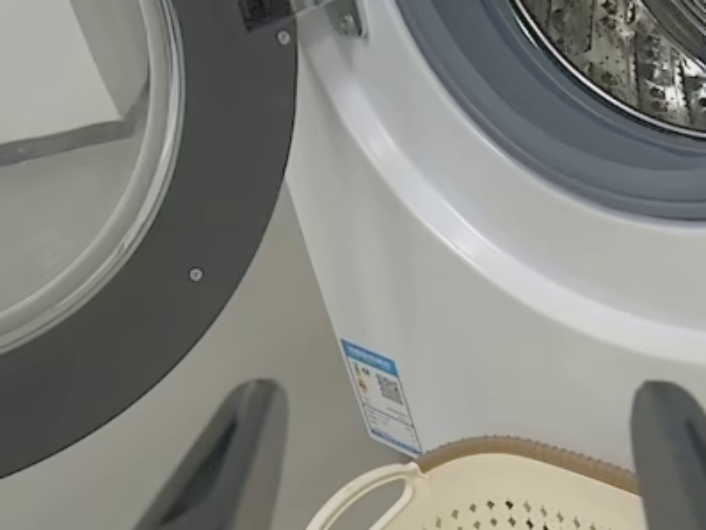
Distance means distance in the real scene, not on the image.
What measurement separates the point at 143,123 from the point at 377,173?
0.144 m

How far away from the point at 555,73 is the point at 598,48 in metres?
0.094

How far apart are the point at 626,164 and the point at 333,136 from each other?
0.192 metres

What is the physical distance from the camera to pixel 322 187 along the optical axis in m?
0.590

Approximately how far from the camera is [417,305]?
58.4cm

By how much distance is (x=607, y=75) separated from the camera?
0.551 meters

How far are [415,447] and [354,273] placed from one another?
0.545ft

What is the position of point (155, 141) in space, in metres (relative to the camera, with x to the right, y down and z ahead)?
(-0.102, -0.065, 0.468)

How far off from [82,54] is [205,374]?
53.7 cm

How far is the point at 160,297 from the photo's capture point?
505 mm

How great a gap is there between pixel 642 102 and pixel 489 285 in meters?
0.161

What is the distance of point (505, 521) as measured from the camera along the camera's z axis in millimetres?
553

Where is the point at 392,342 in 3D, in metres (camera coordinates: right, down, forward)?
(0.030, 0.057, 0.634)

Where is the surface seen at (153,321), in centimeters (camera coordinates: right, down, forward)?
(-11.2, 3.2, 50.8)

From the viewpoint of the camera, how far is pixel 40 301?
0.472 m

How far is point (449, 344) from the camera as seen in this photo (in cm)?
57.9

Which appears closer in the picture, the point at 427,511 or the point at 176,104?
the point at 176,104

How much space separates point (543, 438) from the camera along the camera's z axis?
55.9 centimetres

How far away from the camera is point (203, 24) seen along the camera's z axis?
0.459 meters
